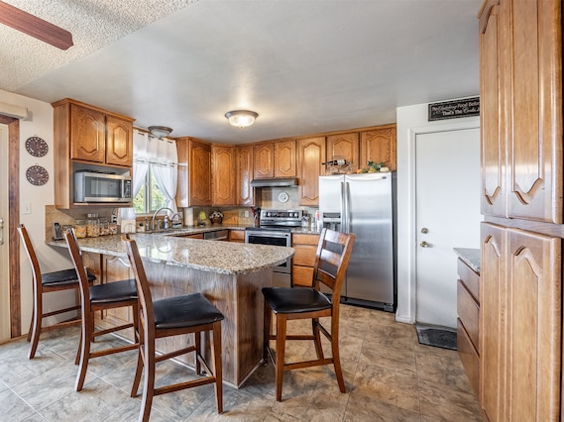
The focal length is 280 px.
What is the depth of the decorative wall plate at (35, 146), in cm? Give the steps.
Edge pixels: (24, 146), (48, 146)
True size ≈ 23.8 cm
Size in the image = 48 − 24 = 24 px
Depth = focal length × true size / size in the image = 280 × 23.8 / 24 = 277.7 cm
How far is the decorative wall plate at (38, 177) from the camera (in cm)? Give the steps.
Edge pixels: (25, 175), (49, 175)
True size ≈ 23.7 cm
Size in the image = 49 − 25 = 24 px
Depth = focal length × true size / size in the image = 280 × 23.7 / 24 = 276.5 cm
